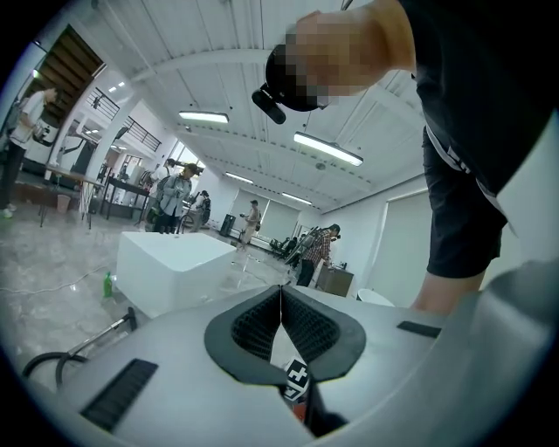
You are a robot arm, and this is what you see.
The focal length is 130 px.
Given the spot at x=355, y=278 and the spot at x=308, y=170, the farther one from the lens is the spot at x=308, y=170.
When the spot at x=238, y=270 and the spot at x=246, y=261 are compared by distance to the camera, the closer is the spot at x=238, y=270.
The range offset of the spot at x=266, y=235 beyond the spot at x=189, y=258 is 3.85m.
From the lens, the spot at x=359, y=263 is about 2.75m away.
